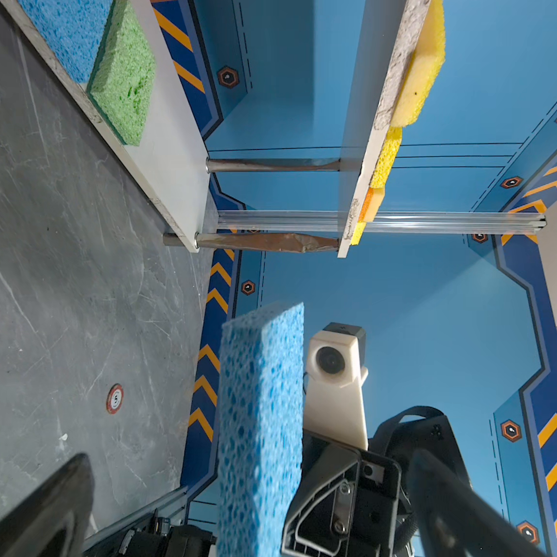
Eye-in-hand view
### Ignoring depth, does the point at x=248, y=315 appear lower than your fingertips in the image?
No.

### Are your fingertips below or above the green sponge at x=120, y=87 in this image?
The fingertips appear below the green sponge at x=120, y=87 in the image.

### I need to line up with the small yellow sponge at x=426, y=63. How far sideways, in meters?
Estimate: 0.132 m right.

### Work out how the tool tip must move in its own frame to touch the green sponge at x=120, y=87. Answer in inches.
It's 5.0 in left, 4.2 in up and 12.5 in forward.

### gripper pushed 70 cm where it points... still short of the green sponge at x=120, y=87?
No.

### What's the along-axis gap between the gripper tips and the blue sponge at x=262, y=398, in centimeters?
The blue sponge at x=262, y=398 is 2.7 cm ahead.

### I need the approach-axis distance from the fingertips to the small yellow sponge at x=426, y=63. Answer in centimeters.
Close to 21.8 cm.

